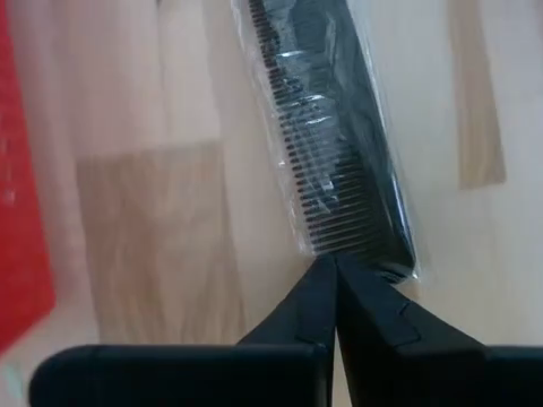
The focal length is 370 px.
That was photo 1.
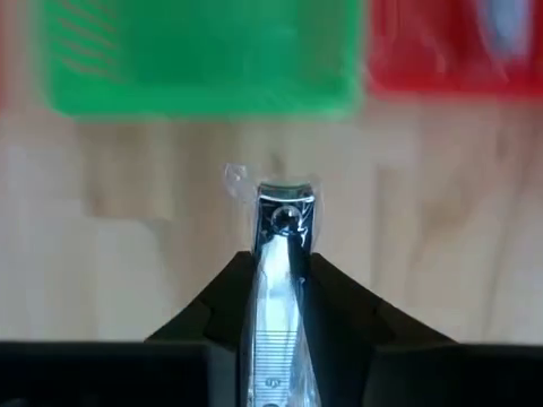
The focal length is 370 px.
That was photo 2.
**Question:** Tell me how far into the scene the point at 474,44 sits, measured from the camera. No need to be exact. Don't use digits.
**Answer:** Eighteen centimetres.

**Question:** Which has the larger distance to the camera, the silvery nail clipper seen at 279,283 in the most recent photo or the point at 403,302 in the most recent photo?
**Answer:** The point at 403,302 in the most recent photo.

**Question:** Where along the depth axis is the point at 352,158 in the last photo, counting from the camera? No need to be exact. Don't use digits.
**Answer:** Twenty centimetres.

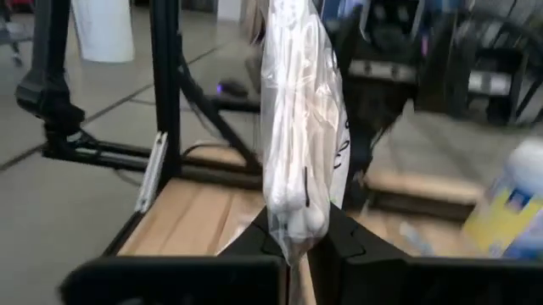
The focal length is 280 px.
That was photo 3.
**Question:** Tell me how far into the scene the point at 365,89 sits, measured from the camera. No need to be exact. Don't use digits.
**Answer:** Twenty-three centimetres.

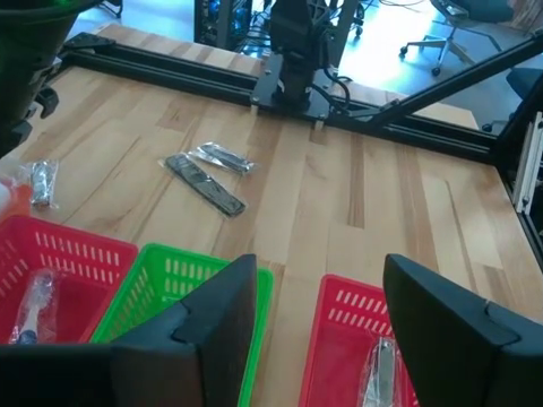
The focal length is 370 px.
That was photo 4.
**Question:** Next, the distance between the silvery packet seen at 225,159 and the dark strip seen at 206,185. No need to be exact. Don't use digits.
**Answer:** Six centimetres.

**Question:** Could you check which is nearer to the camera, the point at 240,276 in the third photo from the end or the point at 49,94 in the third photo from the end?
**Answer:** The point at 240,276 in the third photo from the end.

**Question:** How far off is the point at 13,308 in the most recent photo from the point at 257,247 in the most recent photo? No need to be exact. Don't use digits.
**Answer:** Twenty-two centimetres.

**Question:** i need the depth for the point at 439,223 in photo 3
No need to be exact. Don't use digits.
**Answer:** Fifty-eight centimetres.

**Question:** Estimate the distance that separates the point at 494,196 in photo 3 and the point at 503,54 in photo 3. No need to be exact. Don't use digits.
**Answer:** Forty centimetres.

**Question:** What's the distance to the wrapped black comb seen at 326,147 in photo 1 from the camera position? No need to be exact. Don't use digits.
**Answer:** Eleven centimetres.

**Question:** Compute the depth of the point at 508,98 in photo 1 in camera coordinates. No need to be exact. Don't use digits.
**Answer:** Eleven centimetres.

